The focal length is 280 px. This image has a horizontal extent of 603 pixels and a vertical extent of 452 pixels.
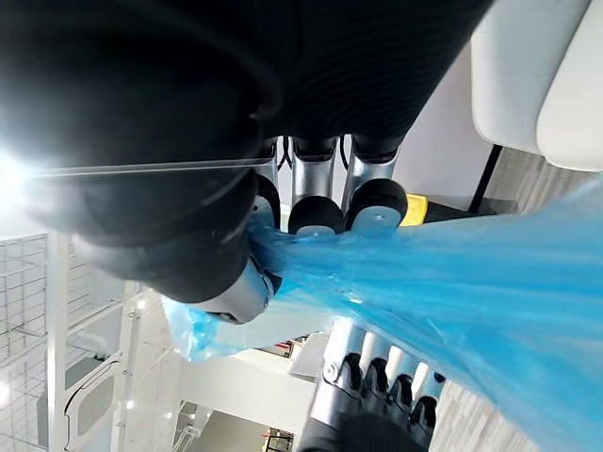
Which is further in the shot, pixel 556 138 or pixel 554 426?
pixel 556 138

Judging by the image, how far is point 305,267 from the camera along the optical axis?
0.322 feet

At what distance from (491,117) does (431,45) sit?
871 millimetres

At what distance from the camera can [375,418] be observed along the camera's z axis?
0.179 meters

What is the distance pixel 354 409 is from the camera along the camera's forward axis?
7.05 inches

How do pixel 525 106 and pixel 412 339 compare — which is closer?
pixel 412 339

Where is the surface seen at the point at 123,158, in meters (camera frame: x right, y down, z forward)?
(-0.026, -0.012, 0.045)

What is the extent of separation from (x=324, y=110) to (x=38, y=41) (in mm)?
55

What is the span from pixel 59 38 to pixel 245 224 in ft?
0.154

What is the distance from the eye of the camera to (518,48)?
660mm

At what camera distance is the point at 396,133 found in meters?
0.087

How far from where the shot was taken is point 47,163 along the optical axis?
4.2cm

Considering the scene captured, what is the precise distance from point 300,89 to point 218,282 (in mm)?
50

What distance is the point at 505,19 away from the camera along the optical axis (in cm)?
64.9

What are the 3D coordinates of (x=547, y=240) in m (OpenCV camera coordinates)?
(0.079, 0.001, 0.088)

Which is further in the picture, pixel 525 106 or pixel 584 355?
pixel 525 106

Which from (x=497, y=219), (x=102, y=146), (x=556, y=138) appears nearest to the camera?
(x=102, y=146)

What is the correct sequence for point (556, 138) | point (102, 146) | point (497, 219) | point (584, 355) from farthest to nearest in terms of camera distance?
point (556, 138) → point (497, 219) → point (584, 355) → point (102, 146)

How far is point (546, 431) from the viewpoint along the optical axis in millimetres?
99

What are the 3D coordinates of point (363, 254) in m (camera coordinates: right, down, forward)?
(0.024, 0.006, 0.098)

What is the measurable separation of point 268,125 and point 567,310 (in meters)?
0.093

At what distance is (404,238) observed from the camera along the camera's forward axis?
10.0 cm

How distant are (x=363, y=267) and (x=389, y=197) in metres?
0.034
